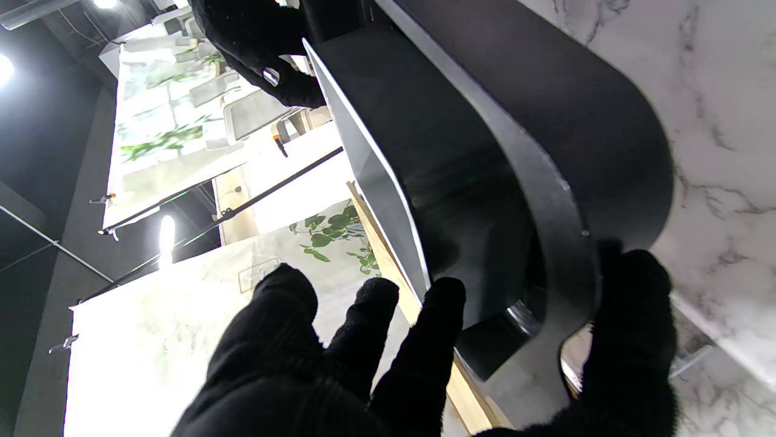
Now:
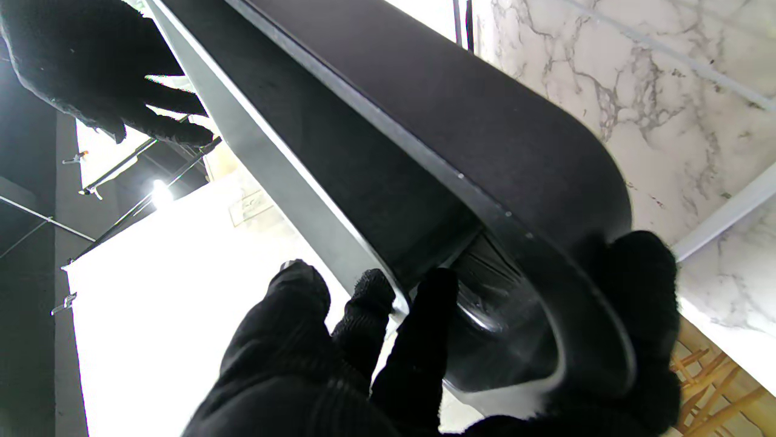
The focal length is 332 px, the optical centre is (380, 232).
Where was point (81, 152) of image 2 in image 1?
[109, 194]
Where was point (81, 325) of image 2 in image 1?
[77, 367]
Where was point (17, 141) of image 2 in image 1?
[44, 164]
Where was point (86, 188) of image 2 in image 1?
[105, 229]
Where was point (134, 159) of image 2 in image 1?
[157, 208]
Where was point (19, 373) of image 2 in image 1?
out of view
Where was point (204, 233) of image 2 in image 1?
[211, 294]
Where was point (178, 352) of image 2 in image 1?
[166, 412]
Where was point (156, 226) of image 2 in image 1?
[167, 280]
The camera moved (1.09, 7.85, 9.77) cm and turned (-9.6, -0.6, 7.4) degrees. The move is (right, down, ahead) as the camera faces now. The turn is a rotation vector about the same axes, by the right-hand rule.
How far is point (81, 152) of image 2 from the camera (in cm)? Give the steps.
Match in image 1: (109, 194)
Lens distortion: small
Corrected for the turn = (109, 194) rotated by (9.6, 0.6, -7.4) degrees = (102, 173)
Disparity in x = 102 - 81 = 21 px
Pixels from centre = 102 - 380 = -278 px
Depth = (focal length * move right - pixels from centre * move ahead) / disparity = (332 * 1.09 - (-278) * 9.77) / 21 = (361.88 - (-2716.06)) / 21 = 3077.94 / 21 = 146.6 cm
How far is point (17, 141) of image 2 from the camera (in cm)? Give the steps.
Match in image 1: (44, 164)
Lens distortion: too large to triangulate
Estimated depth ~ 296.7 cm
